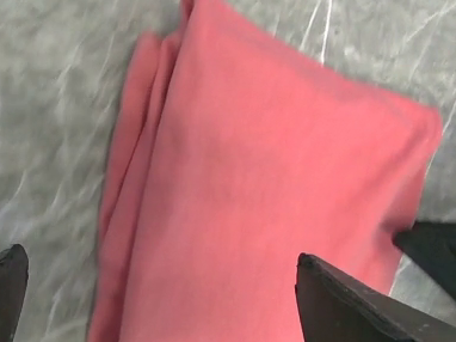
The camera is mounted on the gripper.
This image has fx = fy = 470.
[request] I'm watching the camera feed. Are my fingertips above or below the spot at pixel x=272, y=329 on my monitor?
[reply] above
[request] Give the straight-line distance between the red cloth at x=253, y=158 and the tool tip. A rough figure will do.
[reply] 0.14 meters
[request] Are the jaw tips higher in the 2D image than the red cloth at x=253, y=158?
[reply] no
